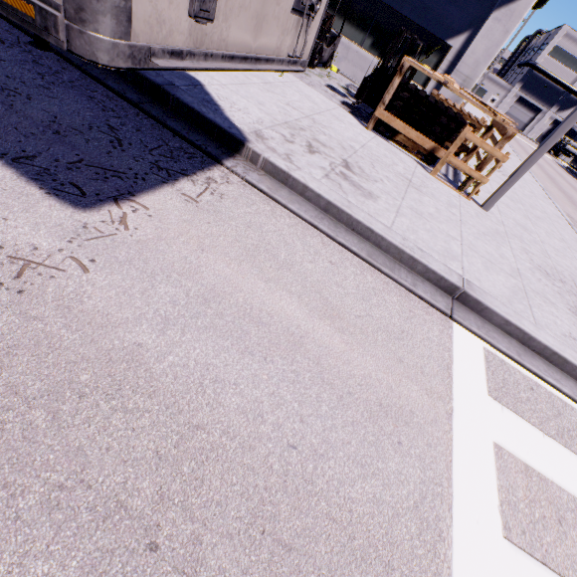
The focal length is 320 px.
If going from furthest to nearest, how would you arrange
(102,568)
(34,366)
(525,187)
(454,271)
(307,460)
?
(525,187)
(454,271)
(307,460)
(34,366)
(102,568)

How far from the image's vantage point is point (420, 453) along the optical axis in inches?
99.5

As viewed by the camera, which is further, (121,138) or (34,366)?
(121,138)

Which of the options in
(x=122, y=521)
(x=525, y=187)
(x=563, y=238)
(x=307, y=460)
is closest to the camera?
(x=122, y=521)

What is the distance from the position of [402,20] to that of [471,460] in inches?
588

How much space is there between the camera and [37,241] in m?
2.41

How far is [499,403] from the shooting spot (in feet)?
11.1

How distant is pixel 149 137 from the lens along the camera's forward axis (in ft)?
13.3

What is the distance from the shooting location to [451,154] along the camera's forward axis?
24.2 feet

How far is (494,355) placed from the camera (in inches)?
157

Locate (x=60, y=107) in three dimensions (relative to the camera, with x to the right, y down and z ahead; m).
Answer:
(-2.56, -2.02, 3.68)

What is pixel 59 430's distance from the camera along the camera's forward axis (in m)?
1.69

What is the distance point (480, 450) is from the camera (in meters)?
2.82

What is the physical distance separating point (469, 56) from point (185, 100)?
11956 mm

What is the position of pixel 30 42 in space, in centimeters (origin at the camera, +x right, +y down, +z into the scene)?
(-340, -324, 435)

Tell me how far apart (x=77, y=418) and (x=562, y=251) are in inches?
427

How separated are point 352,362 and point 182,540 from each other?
1.82 meters

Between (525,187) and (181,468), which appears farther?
(525,187)

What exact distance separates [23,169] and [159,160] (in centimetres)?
133

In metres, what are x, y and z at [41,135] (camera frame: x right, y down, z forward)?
(-2.43, -1.50, 3.23)

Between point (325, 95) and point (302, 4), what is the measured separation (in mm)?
7695

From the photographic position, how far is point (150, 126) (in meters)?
4.23
